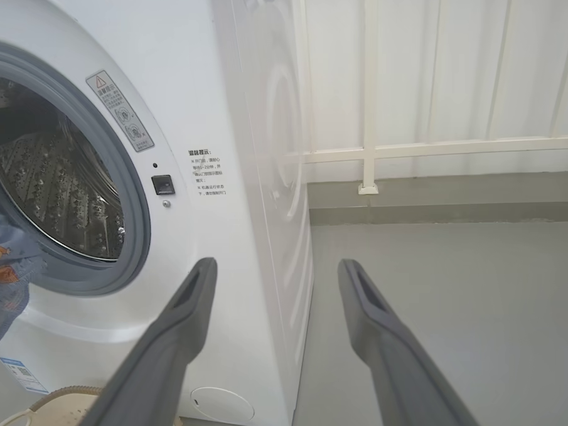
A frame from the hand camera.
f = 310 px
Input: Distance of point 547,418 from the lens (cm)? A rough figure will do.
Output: About 47 cm from the camera.
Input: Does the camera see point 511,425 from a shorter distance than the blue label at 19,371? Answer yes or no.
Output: Yes
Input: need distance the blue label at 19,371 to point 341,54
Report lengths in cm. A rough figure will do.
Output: Looks like 125 cm.
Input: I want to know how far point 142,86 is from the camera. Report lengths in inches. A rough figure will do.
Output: 11 in or so.
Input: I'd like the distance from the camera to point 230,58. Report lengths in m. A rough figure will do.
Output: Approximately 0.28 m.
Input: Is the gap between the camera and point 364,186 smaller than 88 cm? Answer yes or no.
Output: No
